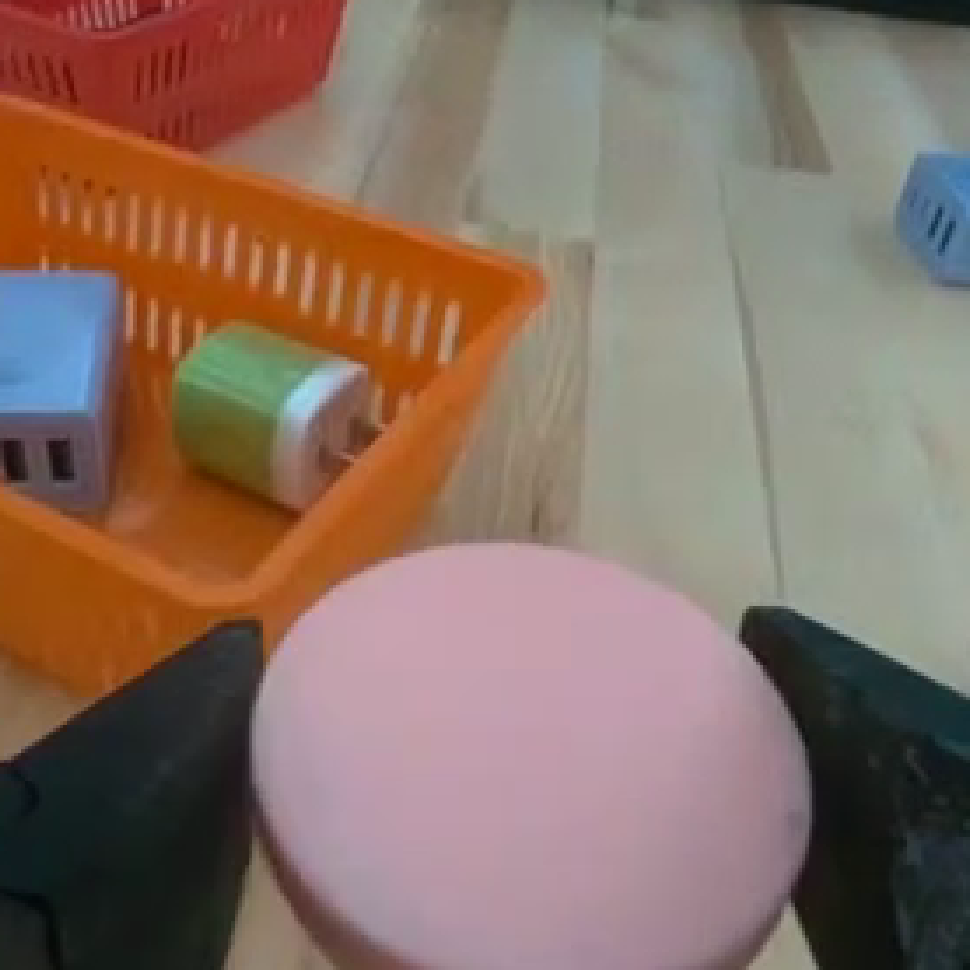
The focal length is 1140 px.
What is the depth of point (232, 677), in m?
0.091
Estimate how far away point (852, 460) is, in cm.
28.6
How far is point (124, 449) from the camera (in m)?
0.262
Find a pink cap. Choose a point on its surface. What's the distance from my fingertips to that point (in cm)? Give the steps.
Where the fingertips would meet: at (515, 668), depth ≈ 11.0 cm
Pink cap: at (527, 768), depth ≈ 8.6 cm
Forward = object depth - fingertip depth = 8.6 - 11.0 = -2.4 cm
Right of the fingertips ≈ -0.1 cm
Down from the fingertips ≈ 0.4 cm
Distance = √(forward² + right² + down²) = √((-2.4)² + (-0.1)² + 0.4²) = 2.4 cm
